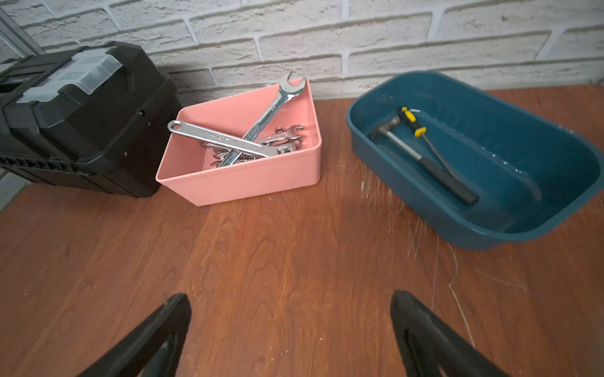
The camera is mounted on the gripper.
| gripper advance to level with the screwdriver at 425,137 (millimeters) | 264 |
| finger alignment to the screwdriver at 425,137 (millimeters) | right by 201 / up by 4 |
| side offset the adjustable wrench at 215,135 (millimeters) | left by 135 |
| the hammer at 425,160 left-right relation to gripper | right |
